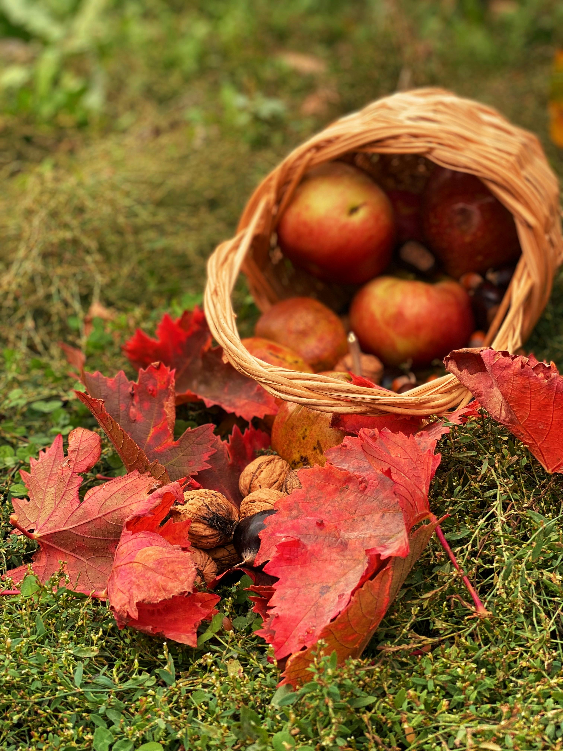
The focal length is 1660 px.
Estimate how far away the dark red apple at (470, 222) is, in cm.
102.6
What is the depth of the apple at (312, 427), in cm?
90.7
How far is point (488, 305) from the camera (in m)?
1.024
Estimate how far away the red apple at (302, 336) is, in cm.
100.1
